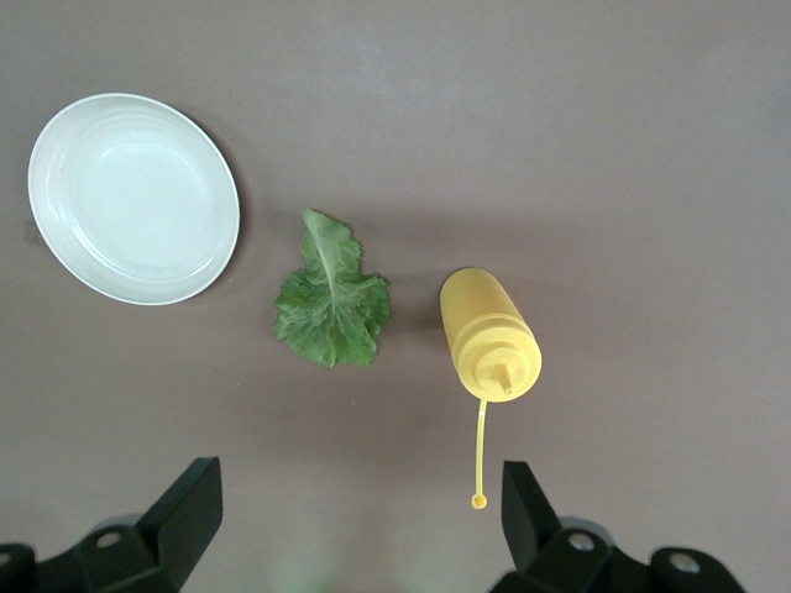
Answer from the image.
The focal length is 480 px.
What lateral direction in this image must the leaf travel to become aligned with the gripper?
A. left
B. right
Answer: B
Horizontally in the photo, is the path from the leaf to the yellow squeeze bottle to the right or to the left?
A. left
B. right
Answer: B
